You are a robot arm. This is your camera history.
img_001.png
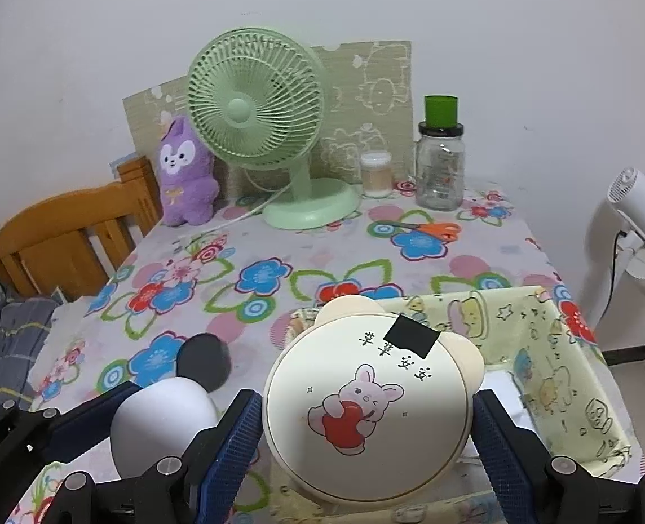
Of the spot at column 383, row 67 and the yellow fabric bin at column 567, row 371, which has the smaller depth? the yellow fabric bin at column 567, row 371
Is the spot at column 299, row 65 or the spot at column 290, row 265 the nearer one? the spot at column 299, row 65
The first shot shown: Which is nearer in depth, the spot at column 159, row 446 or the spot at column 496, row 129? the spot at column 159, row 446
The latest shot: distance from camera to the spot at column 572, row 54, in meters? 0.45m
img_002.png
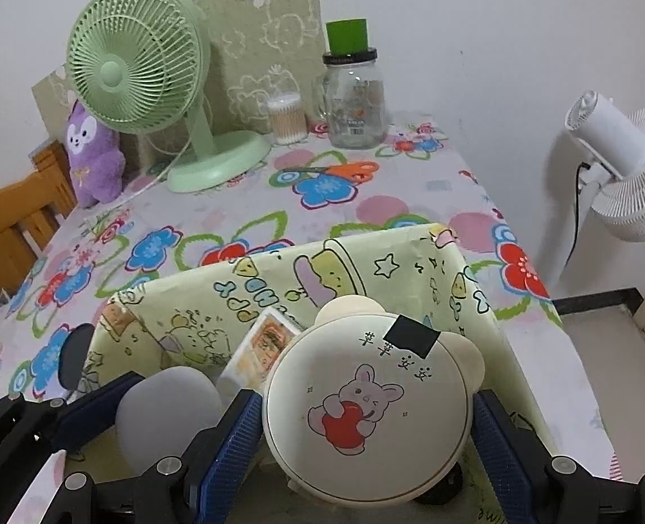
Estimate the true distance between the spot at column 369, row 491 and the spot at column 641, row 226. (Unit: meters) 0.59m
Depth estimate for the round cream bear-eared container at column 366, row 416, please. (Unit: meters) 0.10m
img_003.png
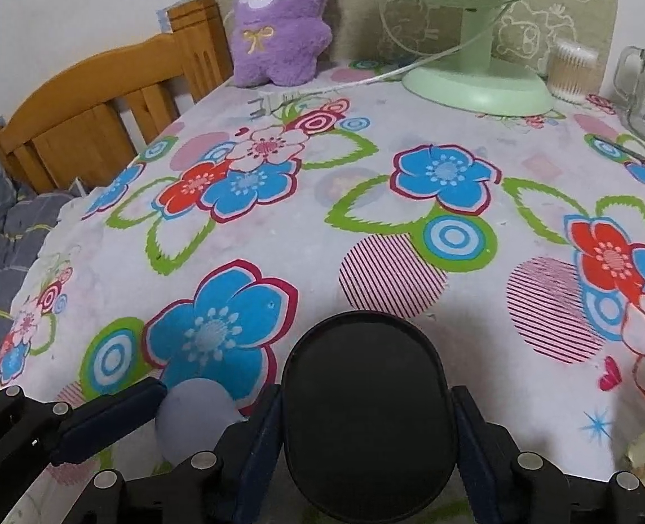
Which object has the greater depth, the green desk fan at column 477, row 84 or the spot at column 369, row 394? the green desk fan at column 477, row 84
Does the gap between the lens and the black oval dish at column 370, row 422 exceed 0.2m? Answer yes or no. no
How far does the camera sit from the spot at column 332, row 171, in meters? 0.24m
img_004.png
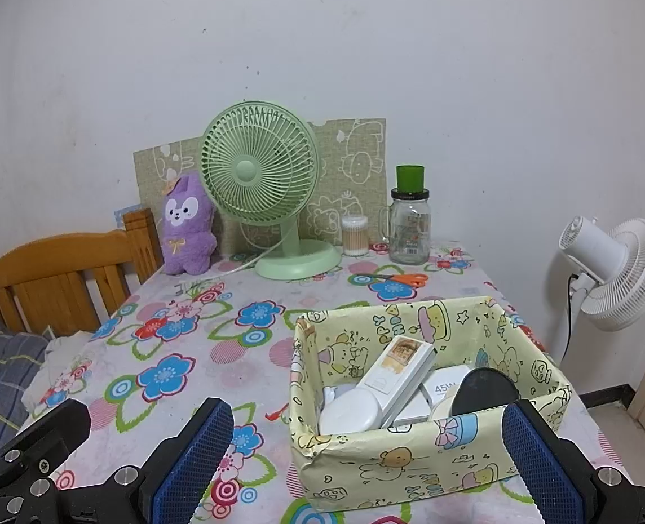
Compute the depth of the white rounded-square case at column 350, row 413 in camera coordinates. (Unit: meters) 0.25m
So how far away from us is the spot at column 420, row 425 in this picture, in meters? 0.18m
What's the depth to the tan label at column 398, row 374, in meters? 0.28m
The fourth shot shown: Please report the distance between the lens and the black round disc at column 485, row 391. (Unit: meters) 0.25m
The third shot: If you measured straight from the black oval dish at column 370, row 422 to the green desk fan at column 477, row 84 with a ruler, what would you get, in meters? 0.33m
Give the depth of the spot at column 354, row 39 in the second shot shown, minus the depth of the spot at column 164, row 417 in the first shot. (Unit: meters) 0.26m
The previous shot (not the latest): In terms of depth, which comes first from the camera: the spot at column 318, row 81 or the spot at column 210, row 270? the spot at column 210, row 270
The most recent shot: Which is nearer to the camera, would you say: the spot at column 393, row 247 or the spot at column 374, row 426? the spot at column 374, row 426
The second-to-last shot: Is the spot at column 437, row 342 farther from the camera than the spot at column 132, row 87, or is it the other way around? the spot at column 132, row 87
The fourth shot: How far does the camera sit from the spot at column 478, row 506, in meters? 0.20m
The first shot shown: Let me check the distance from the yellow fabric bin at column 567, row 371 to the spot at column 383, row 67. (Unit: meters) 0.57m
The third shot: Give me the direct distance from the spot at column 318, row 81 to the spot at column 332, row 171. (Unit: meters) 0.21m
